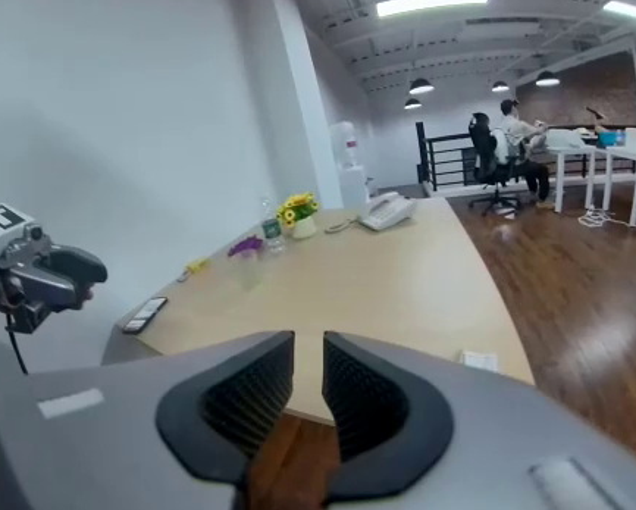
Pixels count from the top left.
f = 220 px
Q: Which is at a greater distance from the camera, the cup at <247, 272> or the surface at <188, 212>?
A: surface at <188, 212>
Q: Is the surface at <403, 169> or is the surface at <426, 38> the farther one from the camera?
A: surface at <403, 169>
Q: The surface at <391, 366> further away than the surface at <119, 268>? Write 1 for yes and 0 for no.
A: 0
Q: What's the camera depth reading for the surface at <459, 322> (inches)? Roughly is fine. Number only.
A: 14
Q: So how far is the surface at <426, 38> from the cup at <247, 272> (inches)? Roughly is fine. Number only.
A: 209
